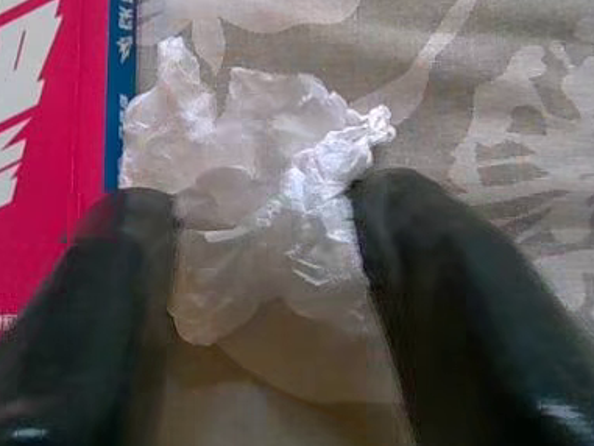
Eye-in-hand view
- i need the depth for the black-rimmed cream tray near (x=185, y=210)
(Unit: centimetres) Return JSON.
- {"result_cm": null}
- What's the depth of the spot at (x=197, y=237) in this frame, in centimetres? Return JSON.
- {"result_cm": 10.3}
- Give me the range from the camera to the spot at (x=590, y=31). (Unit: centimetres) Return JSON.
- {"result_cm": 11.3}
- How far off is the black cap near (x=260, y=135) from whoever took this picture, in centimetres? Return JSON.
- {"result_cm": null}
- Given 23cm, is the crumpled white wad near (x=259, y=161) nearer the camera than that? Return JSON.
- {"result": true}
